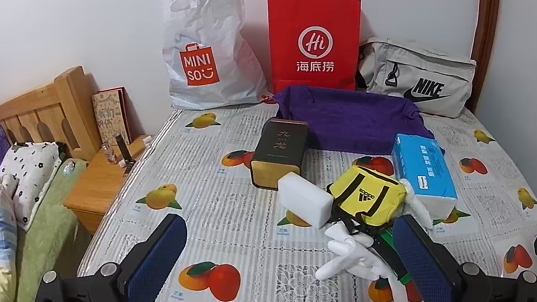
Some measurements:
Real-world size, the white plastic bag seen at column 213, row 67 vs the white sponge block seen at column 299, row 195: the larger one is the white plastic bag.
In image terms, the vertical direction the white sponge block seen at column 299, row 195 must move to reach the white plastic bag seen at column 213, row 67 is up.
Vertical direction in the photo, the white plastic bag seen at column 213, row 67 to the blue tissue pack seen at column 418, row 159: down.
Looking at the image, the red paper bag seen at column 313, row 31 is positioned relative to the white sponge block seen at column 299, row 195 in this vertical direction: up.
